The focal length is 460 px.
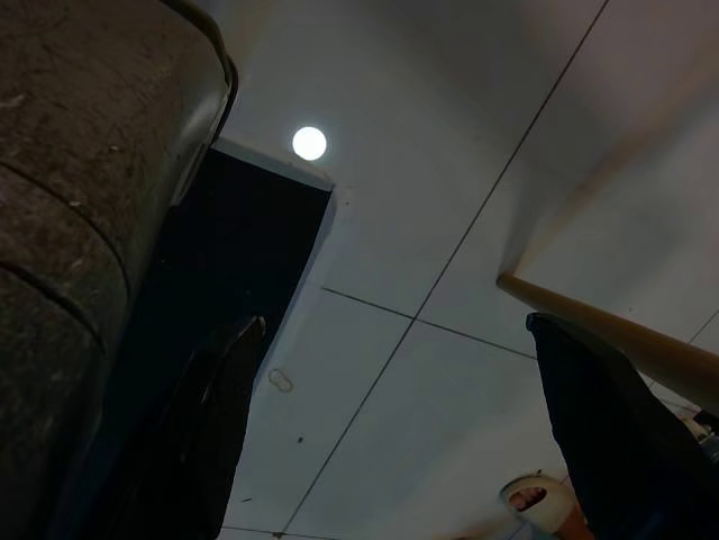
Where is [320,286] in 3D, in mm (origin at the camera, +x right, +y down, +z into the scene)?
(-52, 31, 597)

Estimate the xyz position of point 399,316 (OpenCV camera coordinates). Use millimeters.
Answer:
(55, 76, 644)

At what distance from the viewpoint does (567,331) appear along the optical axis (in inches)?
3.81

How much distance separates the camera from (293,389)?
66.3 cm

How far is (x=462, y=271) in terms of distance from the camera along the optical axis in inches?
24.65

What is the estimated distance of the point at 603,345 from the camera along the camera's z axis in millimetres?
89

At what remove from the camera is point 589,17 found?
0.49 m

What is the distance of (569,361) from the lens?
94 millimetres

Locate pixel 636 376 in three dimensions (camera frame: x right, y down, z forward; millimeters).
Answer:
(50, 21, 82)

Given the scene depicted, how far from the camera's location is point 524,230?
608 mm

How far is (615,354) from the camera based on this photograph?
0.283 feet

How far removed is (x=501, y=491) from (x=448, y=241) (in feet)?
1.71

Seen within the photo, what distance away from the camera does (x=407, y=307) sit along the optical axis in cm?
63.9
